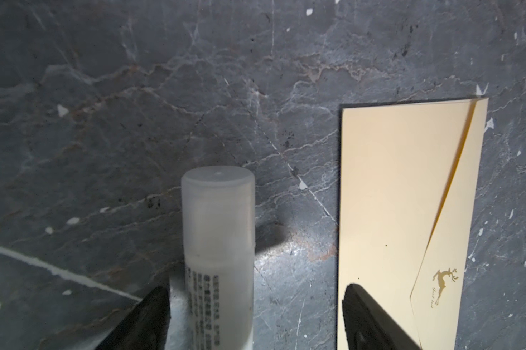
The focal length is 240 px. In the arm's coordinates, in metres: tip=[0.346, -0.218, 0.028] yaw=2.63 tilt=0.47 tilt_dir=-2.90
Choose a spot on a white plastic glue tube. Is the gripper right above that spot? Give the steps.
White plastic glue tube: at (222, 344)
Going straight down, the gripper lands at: (255, 303)
Offset right in the picture ≈ -0.014 m
Offset up in the picture ≈ -0.007 m
Picture right, in the arm's axes = (cos(yaw), sin(yaw)) = (cos(2.63), sin(2.63)) = (-0.872, 0.490)
Picture up, in the arm's axes = (-sin(yaw), cos(yaw)) = (-0.490, -0.872)
Move = offset right · picture right + offset up · picture up = -0.014 · (-0.872, 0.490) + (-0.007) · (-0.490, -0.872) = (0.016, -0.001) m
New position = tip + move = (0.346, -0.218) + (0.016, -0.001) = (0.362, -0.219) m
Length of the move = √(0.016² + (-0.001)²) = 0.016 m
Lined up (within 0.02 m)? 0.016 < 0.02, so yes
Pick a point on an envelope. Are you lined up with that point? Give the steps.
Envelope: at (411, 148)
Going straight down, the gripper lands at: (255, 303)
Offset right in the picture ≈ 0.096 m
Offset up in the picture ≈ 0.053 m
Picture right, in the arm's axes = (cos(yaw), sin(yaw)) = (cos(2.63), sin(2.63)) = (-0.872, 0.490)
Picture up, in the arm's axes = (-sin(yaw), cos(yaw)) = (-0.490, -0.872)
Move = offset right · picture right + offset up · picture up = 0.096 · (-0.872, 0.490) + 0.053 · (-0.490, -0.872) = (-0.110, 0.001) m
New position = tip + move = (0.346, -0.218) + (-0.110, 0.001) = (0.236, -0.217) m
Length of the move = √((-0.110)² + 0.001²) = 0.110 m
Lined up (within 0.02 m)? 0.110 ≥ 0.02, so no
